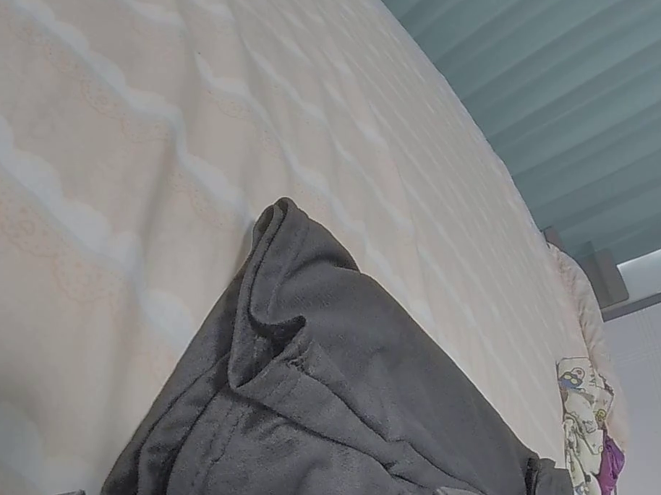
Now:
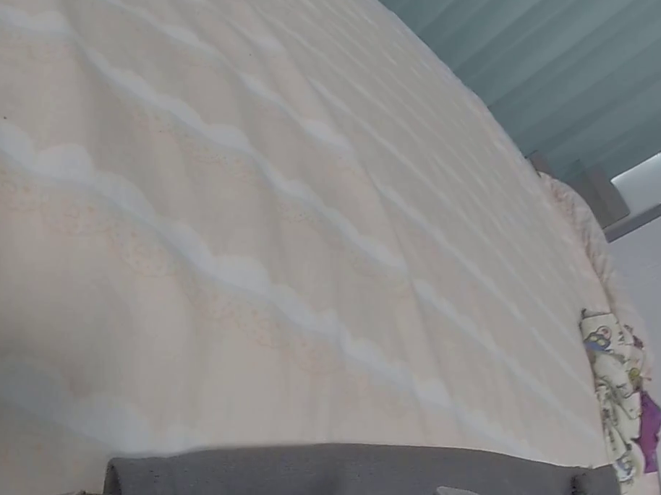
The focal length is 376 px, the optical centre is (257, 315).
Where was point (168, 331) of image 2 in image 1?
[277, 187]
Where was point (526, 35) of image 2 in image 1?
[558, 117]
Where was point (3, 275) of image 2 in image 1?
[200, 123]
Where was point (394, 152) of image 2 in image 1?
[419, 167]
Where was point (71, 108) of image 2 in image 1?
[233, 64]
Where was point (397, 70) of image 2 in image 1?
[433, 118]
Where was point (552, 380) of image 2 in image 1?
[522, 380]
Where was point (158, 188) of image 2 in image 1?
[277, 122]
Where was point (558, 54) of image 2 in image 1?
[584, 139]
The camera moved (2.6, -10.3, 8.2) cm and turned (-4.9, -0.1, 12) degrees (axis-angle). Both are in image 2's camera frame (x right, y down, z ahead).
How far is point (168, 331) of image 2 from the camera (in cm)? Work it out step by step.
Same point in image 1: (277, 187)
Lens distortion: small
With the camera's turn undone = (277, 187) rotated by (4.9, 0.1, -12) degrees = (247, 149)
Parallax in y = 149 - 331 = -182 px
Pixels from centre = 149 - 315 = -166 px
Depth = (focal length * move down - pixels from centre * move ahead) / parallax = (376 * (-10.3) - (-166) * 8.2) / (-182) = (-3872.8 - (-1361.2)) / (-182) = -2511.6 / (-182) = 13.8 cm
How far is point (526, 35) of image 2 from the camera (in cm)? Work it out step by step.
Same point in image 1: (558, 117)
Lens distortion: too large to triangulate
Depth by eye: about 100.8 cm
